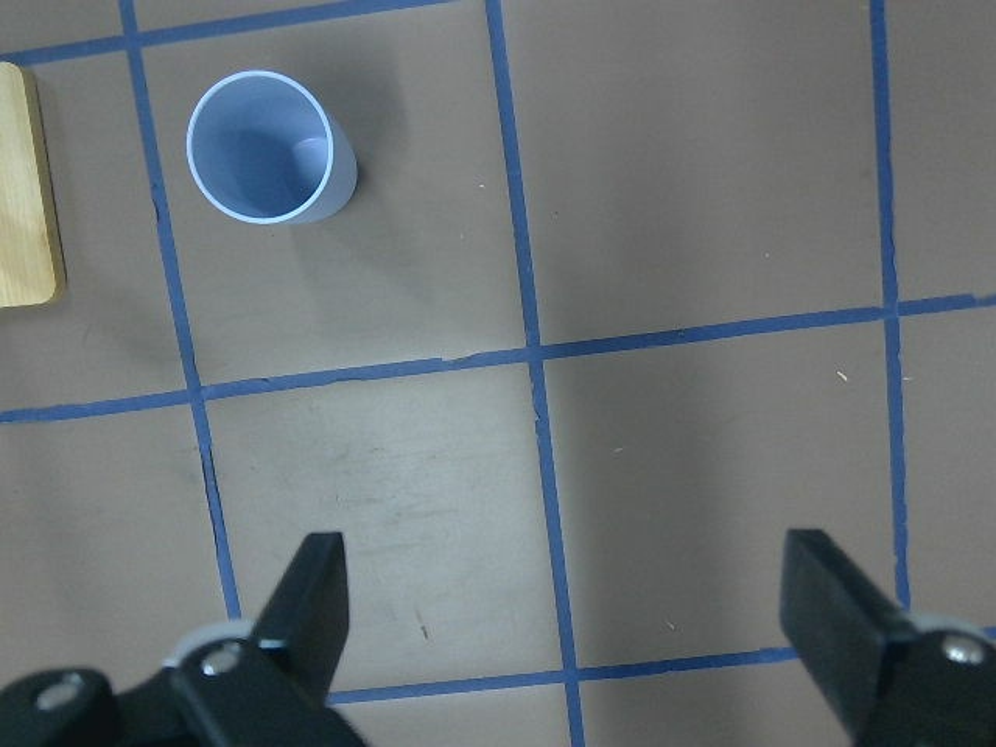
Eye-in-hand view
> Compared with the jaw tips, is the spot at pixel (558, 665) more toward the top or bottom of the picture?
bottom
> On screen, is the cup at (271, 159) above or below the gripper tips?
above
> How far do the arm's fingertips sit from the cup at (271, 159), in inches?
15.6
